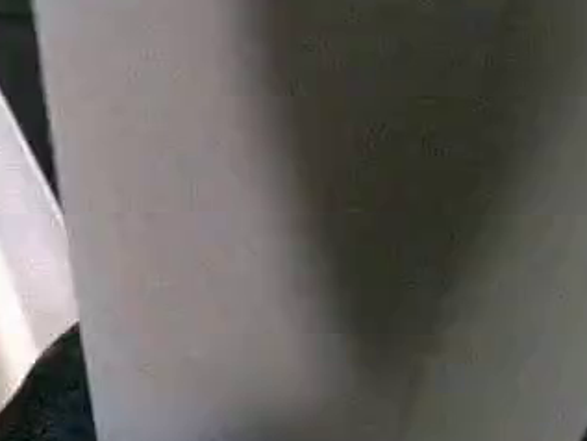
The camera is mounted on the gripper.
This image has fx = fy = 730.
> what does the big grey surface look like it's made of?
Hard to tell, maybe smooth plastic or card
> How far is the spot @ (376,238) to pixel (439,0), in cm?
1.5
> How far from the camera would you say pixel (319,19) is, in cm?
4.3
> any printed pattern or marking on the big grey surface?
No printed pattern is visible, it looks plain with a blurry dark shadow across it.
> what's the real distance pixel (499,397) to pixel (463,82)
[cm]
2.4
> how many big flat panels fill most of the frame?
There is one, a large pale grey panel.
